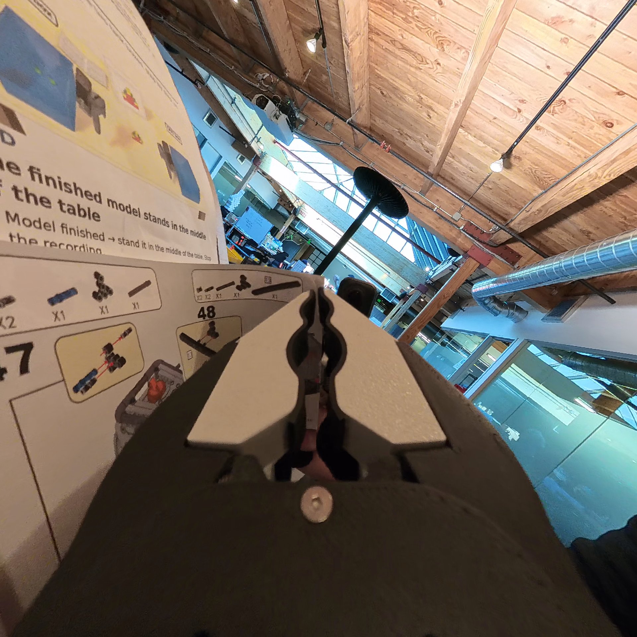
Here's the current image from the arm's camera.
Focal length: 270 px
Find the distance between the spot at (213, 11) and the camera. Give it in m. around 3.74 metres
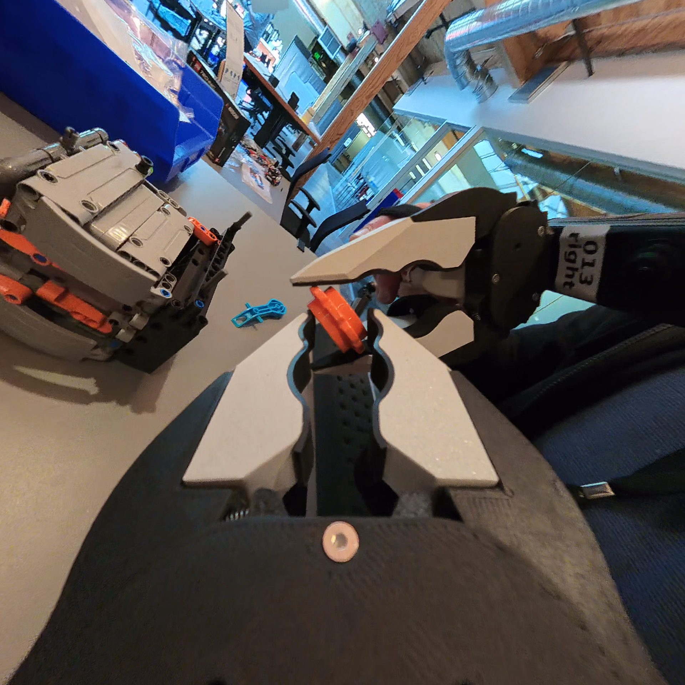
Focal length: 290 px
Find the distance between the spot at (173, 54) and the camera. Give it in m. around 0.39 metres
